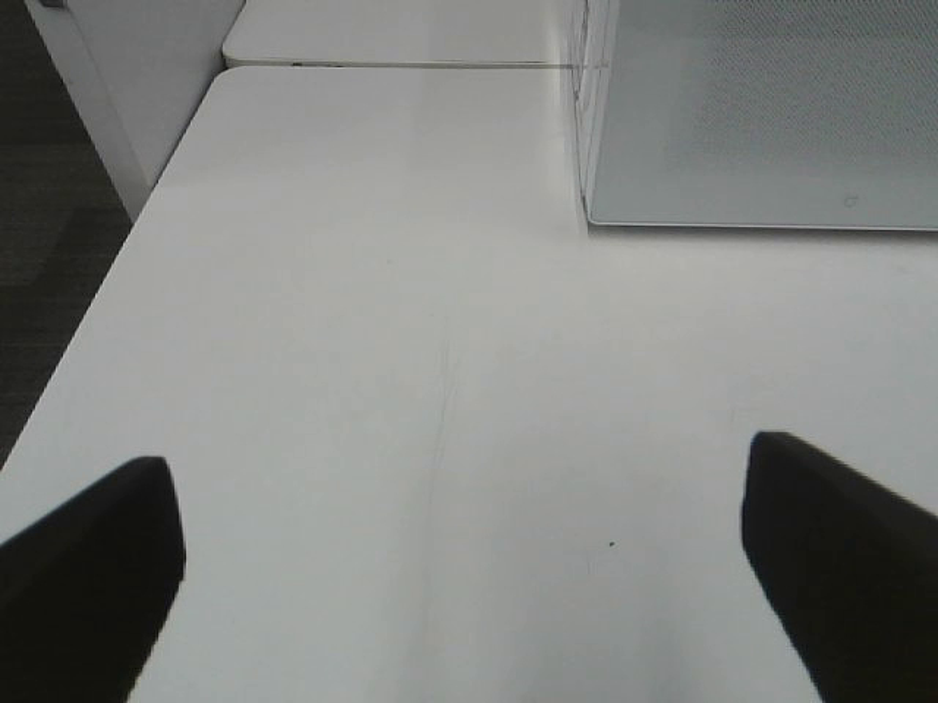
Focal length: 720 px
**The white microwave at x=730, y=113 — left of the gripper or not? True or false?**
false

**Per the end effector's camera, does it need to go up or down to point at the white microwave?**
up

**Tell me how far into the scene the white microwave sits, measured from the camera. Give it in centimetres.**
45.2 centimeters

